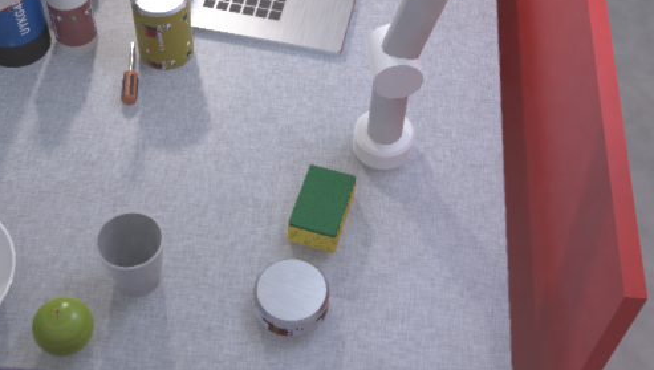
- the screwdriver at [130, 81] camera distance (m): 1.27
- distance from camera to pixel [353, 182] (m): 1.17
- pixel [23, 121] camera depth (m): 1.25
